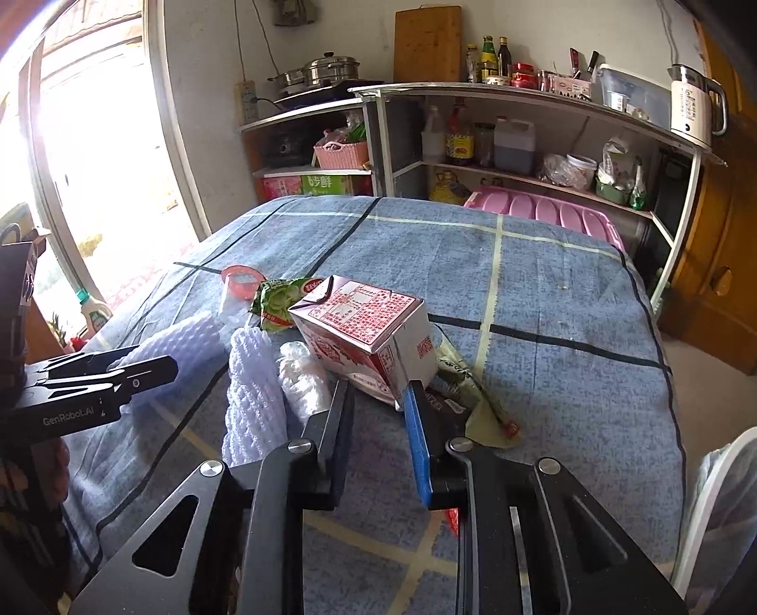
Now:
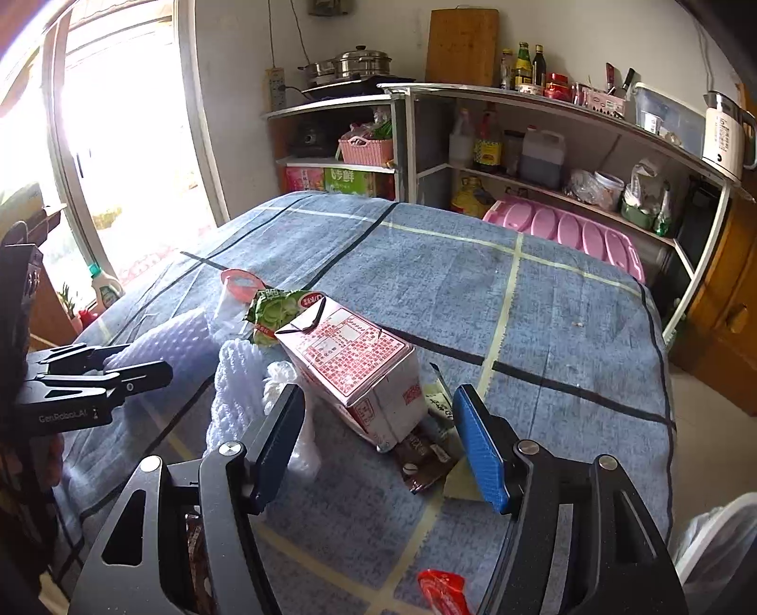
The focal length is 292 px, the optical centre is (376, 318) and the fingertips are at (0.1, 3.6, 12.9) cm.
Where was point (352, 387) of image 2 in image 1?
[374, 337]
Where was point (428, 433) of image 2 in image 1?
[440, 390]
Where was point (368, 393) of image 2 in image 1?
[389, 340]
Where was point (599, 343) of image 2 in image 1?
[585, 302]
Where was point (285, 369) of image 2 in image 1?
[298, 348]
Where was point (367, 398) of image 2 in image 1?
[388, 345]
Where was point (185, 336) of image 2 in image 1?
[191, 334]
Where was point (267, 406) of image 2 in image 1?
[284, 382]
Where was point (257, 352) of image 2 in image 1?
[266, 337]
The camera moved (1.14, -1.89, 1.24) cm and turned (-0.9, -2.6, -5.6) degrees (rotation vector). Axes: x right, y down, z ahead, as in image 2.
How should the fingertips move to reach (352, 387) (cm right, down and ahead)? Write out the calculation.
Match in image 1: (374, 337)
Lens distortion: small
With the camera's turn undone = (374, 337) rotated by (0.9, 2.6, 5.6) degrees = (386, 333)
Parallax in y = 333 - 387 = -54 px
Pixels from centre = 333 - 318 = 15 px
Depth = (focal length * move down - pixels from centre * move ahead) / parallax = (292 * (-1.89) - 15 * 1.24) / (-54) = (-551.88 - 18.6) / (-54) = -570.48 / (-54) = 10.6 cm
Right of the camera = (x - centre x) * depth / focal length = (352 - 376) * 10.6 / 292 = -0.9 cm
Down from the camera = (y - centre y) * depth / focal length = (387 - 318) * 10.6 / 292 = 2.5 cm
Offset = (right, down, depth) - fingertips = (-0.9, 2.5, 10.6) - (0.1, 3.6, 12.9) = (-1.0, -1.1, -2.3) cm
Is that point where the fingertips would close? maybe
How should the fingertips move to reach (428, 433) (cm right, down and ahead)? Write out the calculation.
Match in image 1: (440, 390)
Lens distortion: too large to triangulate
Depth ~ 14.5 cm
Right of the camera ~ 2.8 cm
Down from the camera ~ 6.1 cm
Offset = (right, down, depth) - fingertips = (2.8, 6.1, 14.5) - (0.1, 3.6, 12.9) = (2.7, 2.5, 1.6) cm
Is that point where the fingertips would close? no
